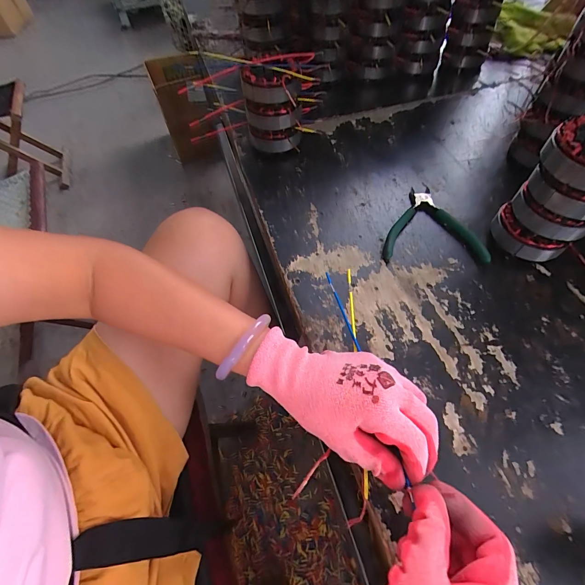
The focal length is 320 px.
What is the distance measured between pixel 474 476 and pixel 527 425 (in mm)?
77

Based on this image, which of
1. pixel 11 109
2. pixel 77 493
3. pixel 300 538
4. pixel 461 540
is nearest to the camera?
pixel 461 540

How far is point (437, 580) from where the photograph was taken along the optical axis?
0.180 metres

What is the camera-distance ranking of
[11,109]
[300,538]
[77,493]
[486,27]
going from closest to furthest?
[77,493]
[486,27]
[300,538]
[11,109]

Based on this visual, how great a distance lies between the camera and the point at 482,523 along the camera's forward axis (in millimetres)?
207

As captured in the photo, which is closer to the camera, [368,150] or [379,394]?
[379,394]

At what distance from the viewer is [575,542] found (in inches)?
10.14

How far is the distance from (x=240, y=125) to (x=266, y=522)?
0.831 meters

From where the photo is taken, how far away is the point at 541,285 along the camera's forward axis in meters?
0.393

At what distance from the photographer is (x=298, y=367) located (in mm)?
253

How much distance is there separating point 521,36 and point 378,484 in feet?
2.983

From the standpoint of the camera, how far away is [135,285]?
28.3 centimetres

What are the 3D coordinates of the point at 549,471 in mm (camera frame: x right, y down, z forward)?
(229, 159, 285)

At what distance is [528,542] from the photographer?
0.843 feet

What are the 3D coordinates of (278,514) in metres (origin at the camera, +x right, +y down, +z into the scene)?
(-0.031, 0.510, 0.733)

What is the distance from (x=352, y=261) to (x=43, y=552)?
39.3 cm

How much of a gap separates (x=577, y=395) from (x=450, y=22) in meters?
0.694

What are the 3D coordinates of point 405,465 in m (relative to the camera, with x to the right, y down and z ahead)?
(0.082, 0.126, 0.232)

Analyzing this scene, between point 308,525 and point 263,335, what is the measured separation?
66.7cm

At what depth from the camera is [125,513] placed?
299 millimetres

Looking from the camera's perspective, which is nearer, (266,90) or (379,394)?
(379,394)

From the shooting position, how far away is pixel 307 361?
0.260 metres

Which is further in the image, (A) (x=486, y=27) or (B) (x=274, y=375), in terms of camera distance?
(A) (x=486, y=27)
